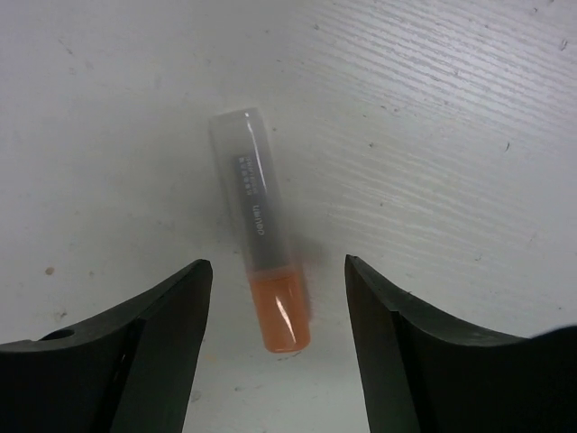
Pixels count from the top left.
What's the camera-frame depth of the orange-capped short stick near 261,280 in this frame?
7 inches

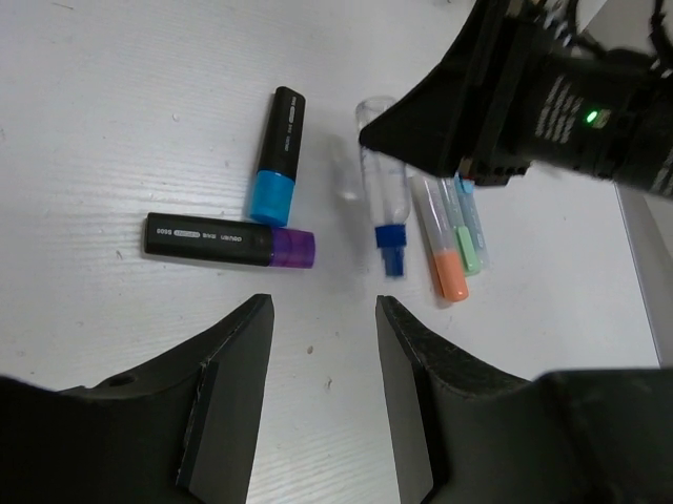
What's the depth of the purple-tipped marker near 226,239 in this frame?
10 inches

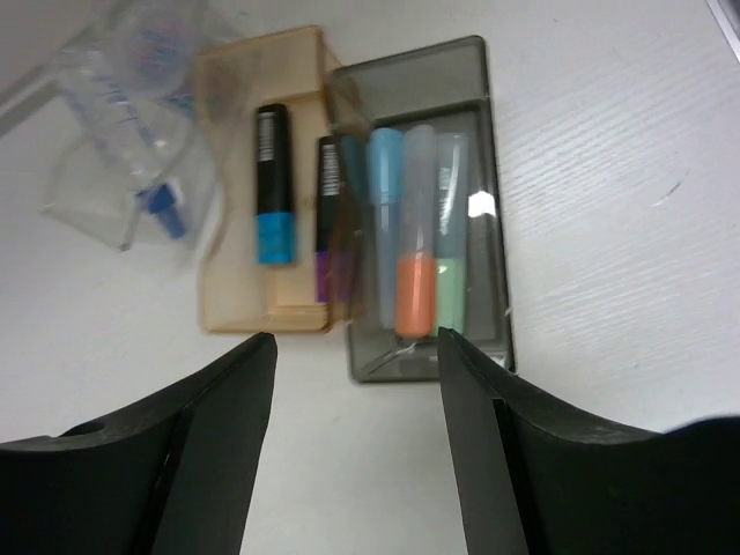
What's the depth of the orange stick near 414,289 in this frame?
10 inches

